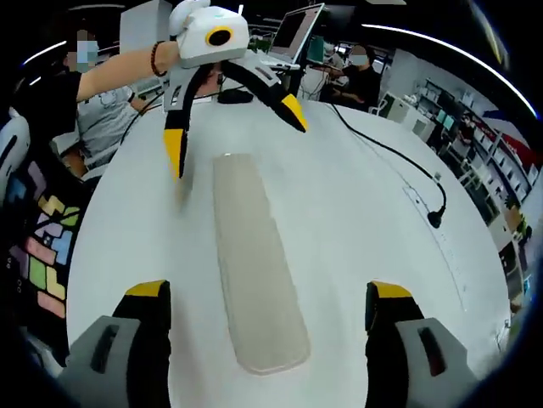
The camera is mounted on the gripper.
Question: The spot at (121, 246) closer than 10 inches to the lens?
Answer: Yes

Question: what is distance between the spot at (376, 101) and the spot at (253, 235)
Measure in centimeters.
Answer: Looks like 210.9 centimeters.

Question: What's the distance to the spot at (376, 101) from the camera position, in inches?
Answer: About 58.4 inches from the camera.

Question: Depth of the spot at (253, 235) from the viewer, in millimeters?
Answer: Maybe 188 millimeters.

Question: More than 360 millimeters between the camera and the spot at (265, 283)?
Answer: No

